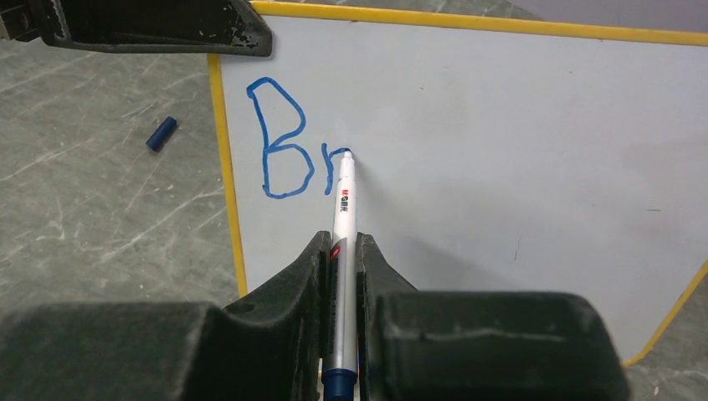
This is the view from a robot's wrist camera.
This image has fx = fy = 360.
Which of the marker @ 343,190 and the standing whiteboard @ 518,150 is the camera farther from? standing whiteboard
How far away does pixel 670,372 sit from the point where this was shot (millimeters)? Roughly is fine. 362
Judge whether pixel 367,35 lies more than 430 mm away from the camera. No
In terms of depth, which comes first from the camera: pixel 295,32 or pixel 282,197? pixel 295,32
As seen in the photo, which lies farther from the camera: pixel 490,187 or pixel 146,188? pixel 146,188
